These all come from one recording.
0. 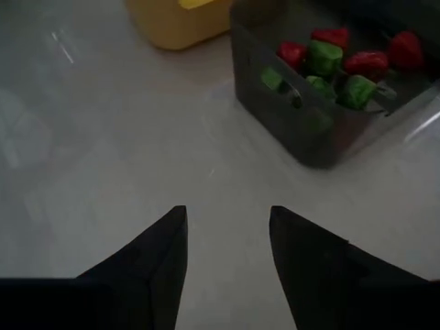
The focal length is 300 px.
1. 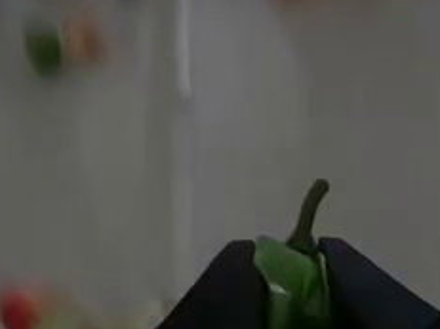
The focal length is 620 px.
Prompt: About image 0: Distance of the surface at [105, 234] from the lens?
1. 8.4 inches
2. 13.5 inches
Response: 1

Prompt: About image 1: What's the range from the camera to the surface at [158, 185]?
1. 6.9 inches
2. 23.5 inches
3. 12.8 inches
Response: 3

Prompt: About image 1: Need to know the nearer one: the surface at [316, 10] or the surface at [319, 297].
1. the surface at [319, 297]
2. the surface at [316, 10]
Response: 1

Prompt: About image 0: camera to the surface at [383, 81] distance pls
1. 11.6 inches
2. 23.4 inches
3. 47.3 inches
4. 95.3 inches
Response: 1

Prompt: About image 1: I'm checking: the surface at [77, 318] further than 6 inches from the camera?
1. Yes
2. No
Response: 1

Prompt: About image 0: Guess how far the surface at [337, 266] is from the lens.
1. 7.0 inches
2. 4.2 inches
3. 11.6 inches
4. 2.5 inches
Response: 4

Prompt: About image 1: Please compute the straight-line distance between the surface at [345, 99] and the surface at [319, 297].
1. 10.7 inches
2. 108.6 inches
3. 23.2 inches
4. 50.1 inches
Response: 1

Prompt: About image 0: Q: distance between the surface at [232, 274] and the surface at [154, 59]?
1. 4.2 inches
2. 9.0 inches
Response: 2

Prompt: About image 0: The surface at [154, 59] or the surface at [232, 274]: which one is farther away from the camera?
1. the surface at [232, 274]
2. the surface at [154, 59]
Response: 2

